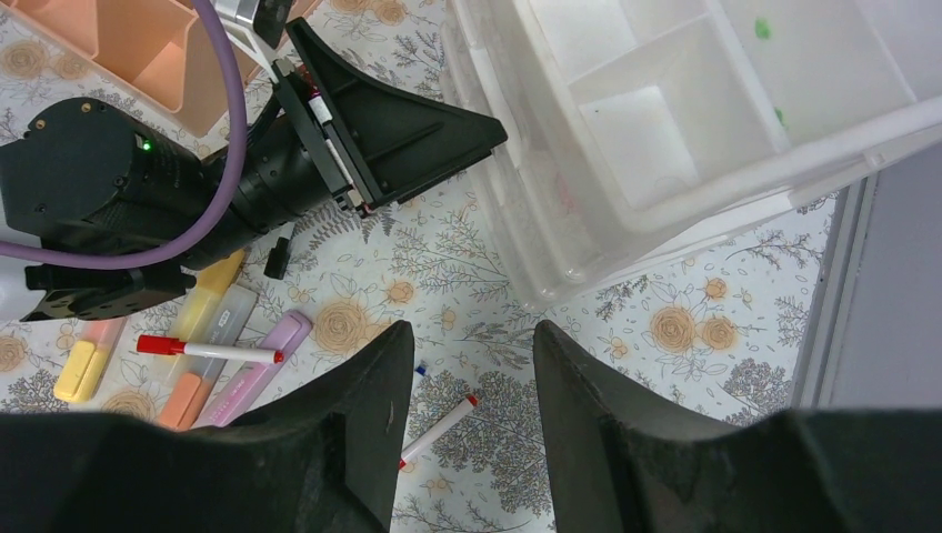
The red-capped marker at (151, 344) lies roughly 311 millimeters from the fingertips.
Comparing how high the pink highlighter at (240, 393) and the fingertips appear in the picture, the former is lower.
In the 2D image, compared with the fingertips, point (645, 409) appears lower.
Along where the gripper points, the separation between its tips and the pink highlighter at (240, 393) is 78 millimeters.
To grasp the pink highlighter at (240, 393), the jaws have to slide left.
